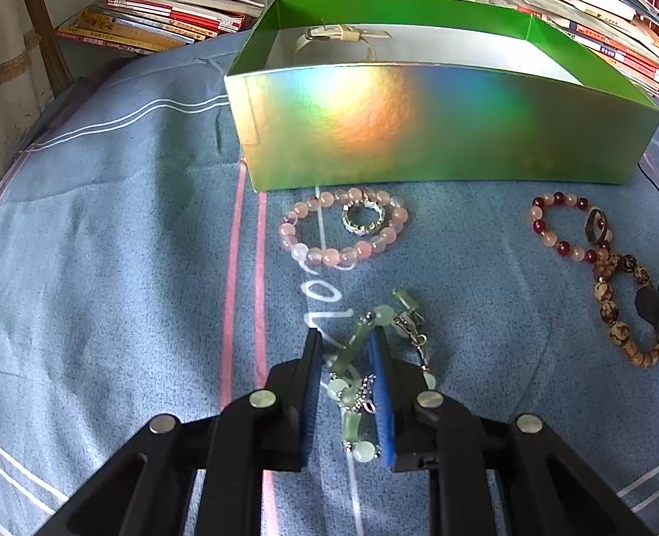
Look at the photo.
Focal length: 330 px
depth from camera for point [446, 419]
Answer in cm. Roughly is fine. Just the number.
7
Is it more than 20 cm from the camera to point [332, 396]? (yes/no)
No
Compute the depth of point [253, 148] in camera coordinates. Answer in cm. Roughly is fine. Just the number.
15
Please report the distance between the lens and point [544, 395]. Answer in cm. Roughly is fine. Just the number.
11
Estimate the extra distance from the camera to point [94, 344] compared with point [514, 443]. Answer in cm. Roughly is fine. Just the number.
7
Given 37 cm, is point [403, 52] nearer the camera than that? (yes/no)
Yes
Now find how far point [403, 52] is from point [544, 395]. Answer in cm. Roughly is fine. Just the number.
31
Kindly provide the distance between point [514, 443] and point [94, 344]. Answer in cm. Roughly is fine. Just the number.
18
